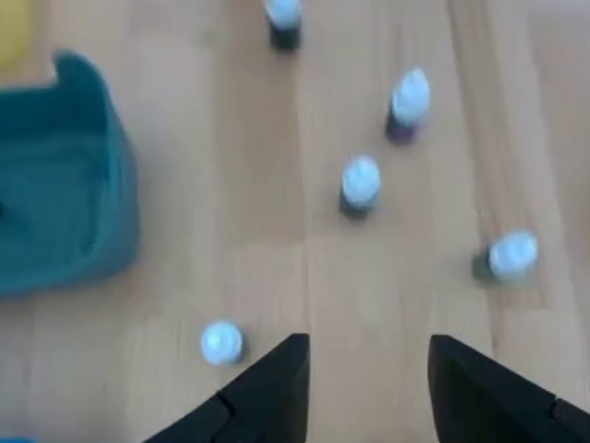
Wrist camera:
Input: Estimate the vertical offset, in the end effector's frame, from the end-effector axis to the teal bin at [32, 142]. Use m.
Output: 0.030 m up
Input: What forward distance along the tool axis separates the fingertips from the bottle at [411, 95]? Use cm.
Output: 15.3 cm
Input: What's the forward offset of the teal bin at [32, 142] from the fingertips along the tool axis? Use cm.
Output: 17.4 cm
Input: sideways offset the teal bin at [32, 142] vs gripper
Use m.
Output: 0.167 m left
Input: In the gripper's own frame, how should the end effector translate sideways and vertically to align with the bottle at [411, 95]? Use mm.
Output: 32 mm right, then 54 mm up
